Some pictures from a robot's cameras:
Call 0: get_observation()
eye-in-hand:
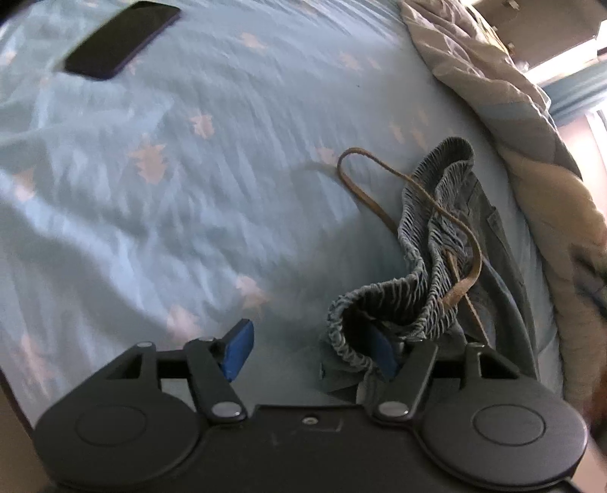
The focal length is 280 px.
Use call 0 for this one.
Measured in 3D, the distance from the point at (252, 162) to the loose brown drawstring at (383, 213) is 13.3 cm.
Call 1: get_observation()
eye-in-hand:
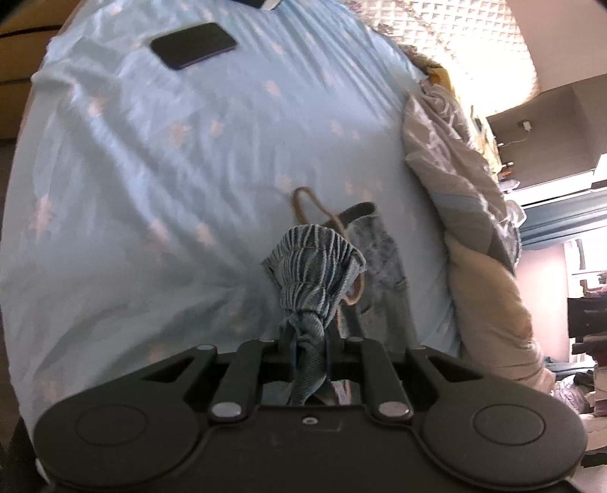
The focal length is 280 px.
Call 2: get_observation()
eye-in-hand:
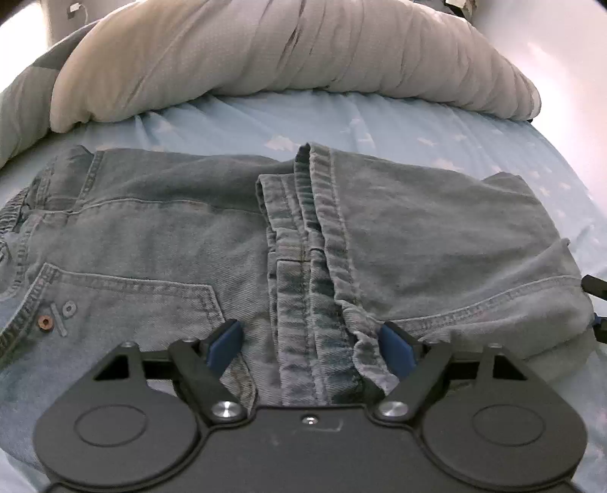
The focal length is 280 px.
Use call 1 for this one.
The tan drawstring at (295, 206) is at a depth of 37.4 cm.
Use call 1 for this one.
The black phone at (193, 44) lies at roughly 29.4 cm from the camera.
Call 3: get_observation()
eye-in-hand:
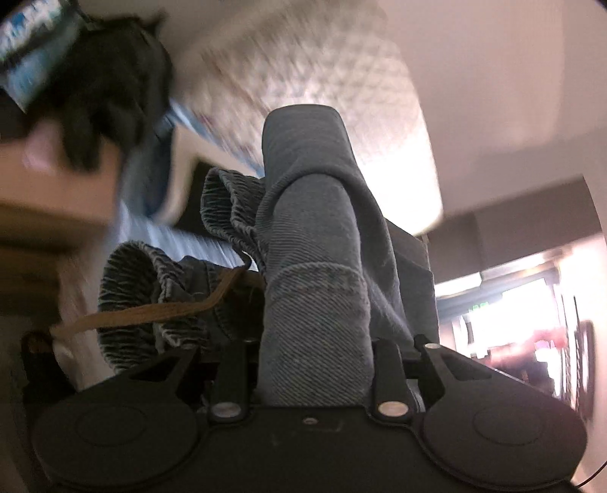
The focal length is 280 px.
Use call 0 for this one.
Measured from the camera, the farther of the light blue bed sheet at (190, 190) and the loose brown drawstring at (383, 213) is the loose brown drawstring.
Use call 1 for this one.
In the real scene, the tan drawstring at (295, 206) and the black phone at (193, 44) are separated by 29.5 cm, point to point.
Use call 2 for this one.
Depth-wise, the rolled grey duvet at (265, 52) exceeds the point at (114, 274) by 11.8 cm.
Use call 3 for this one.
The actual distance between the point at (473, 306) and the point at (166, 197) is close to 279.1 cm.
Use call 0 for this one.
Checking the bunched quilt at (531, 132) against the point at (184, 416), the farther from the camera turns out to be the bunched quilt at (531, 132).
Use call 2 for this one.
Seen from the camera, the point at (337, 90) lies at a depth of 37.1 cm.
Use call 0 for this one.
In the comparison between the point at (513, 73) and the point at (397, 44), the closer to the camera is the point at (397, 44).
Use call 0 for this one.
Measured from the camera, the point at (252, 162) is 21.8 cm away.
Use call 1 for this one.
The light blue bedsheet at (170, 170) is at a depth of 27.0 cm.
